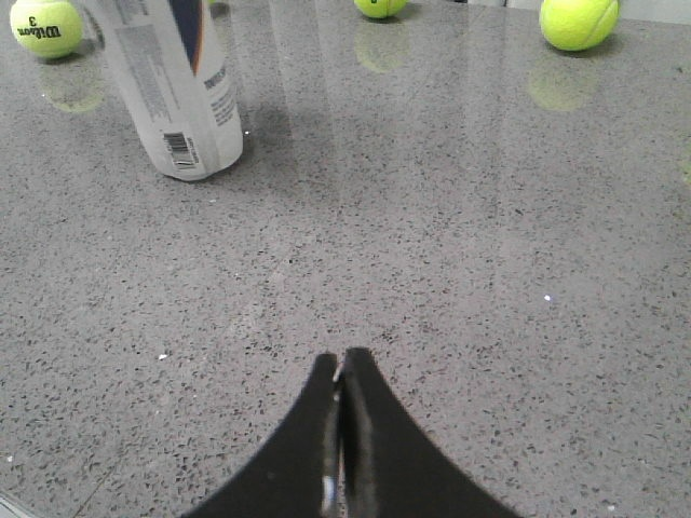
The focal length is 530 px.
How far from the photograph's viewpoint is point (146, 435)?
0.820 feet

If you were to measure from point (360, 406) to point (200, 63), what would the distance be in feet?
0.99

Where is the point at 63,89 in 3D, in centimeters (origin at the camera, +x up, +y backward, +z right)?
(15.3, -52.1, -27.1)

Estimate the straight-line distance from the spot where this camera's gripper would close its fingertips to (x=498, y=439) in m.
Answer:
0.15

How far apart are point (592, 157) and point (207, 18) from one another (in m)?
0.28

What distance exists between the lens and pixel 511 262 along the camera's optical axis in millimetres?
314

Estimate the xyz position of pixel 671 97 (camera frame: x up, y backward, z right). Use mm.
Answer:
(121, -437, 268)

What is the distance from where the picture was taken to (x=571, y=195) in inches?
13.97

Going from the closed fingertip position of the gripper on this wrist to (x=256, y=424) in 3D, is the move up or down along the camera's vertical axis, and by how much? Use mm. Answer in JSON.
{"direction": "down", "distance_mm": 52}

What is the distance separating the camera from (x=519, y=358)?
10.48 inches

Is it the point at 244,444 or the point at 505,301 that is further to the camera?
the point at 505,301

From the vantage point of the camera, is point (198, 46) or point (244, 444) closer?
point (244, 444)

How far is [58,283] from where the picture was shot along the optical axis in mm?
327

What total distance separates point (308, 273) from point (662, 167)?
0.26 meters

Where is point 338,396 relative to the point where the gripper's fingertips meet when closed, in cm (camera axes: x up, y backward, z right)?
(0.6, 2.3, -0.4)

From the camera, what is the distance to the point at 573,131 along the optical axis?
0.41 meters

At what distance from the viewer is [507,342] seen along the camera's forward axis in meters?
0.27

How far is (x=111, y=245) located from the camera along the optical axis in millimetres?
349

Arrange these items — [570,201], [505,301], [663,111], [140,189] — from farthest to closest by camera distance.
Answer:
[663,111], [140,189], [570,201], [505,301]

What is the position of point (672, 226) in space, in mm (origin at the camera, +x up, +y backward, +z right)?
(13, -328, 202)

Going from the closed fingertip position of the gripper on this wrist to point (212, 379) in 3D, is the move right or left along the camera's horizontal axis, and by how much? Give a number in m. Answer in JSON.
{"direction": "left", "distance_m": 0.069}

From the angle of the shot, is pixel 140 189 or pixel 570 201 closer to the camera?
pixel 570 201

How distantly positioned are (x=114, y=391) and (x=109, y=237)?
0.405ft

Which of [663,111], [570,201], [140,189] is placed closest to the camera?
[570,201]

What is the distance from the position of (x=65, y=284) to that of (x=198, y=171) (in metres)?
0.12

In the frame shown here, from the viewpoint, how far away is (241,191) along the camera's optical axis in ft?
1.25

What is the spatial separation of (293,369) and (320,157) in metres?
0.19
